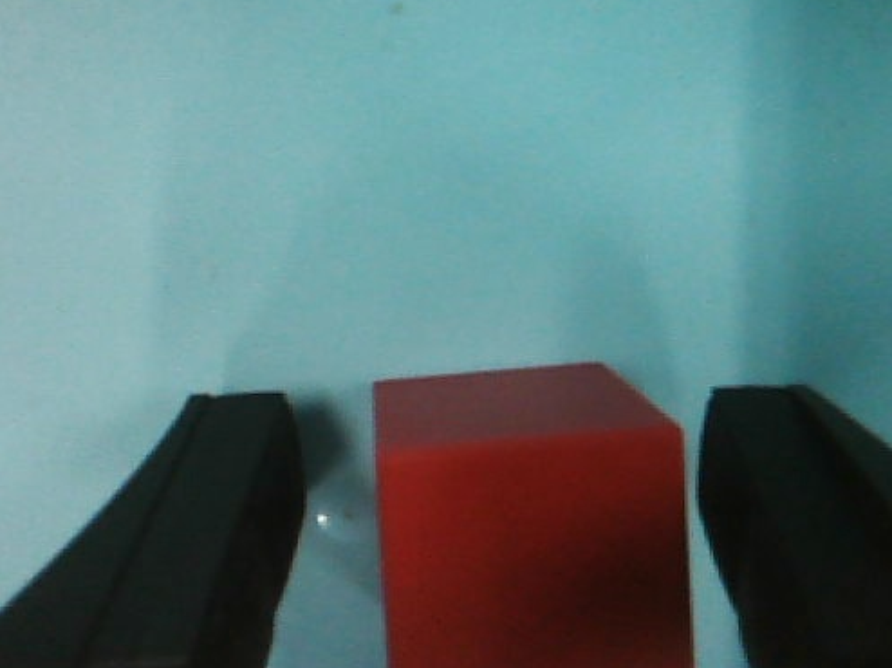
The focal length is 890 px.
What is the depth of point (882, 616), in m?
0.074
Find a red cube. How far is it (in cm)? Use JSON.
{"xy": [535, 531], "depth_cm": 11.3}
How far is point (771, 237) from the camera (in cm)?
15.6
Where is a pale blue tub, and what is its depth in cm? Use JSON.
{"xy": [455, 78], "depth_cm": 14.7}
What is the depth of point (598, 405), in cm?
12.5
